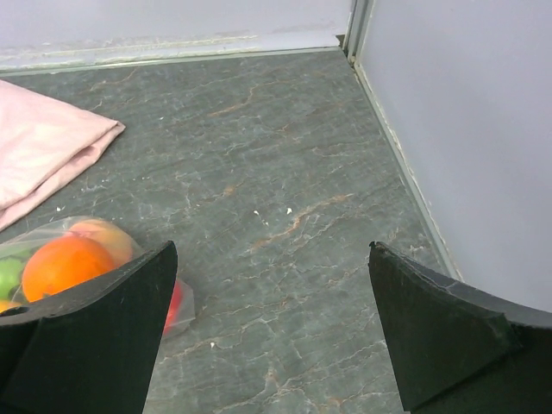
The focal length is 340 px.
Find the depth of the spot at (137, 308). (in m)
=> 0.11 m.
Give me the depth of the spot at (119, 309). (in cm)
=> 9 cm.
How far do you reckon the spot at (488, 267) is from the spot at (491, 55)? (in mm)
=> 243 mm.
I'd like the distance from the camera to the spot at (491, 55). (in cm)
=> 37 cm.
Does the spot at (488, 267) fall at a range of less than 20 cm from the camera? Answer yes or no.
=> No.
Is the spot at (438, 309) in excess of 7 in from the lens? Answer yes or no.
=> No.
